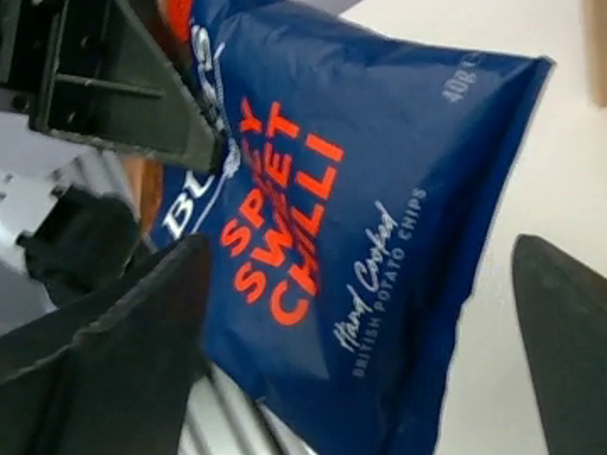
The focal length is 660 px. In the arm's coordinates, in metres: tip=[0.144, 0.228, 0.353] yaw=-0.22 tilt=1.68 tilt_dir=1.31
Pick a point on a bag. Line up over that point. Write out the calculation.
Bag: pixel (327, 242)
Where the gripper would land: (386, 302)
Gap right in the image ≈ -0.013 m
Gap up in the image ≈ 0.017 m
Image right, in the arm's axes = (cos(yaw), sin(yaw)) = (cos(-0.22), sin(-0.22)) = (0.976, -0.218)
Image up, in the arm's axes = (-sin(yaw), cos(yaw)) = (0.218, 0.976)
Move = gap right × image right + gap up × image up = -0.013 × (0.976, -0.218) + 0.017 × (0.218, 0.976) = (-0.009, 0.019) m
Target = tip + move = (0.144, 0.228) + (-0.009, 0.019) = (0.135, 0.247) m
Length of the move = √((-0.009)² + 0.019²) = 0.021 m
Lined up before the move (within 0.02 m)? 0.021 ≥ 0.02, so no
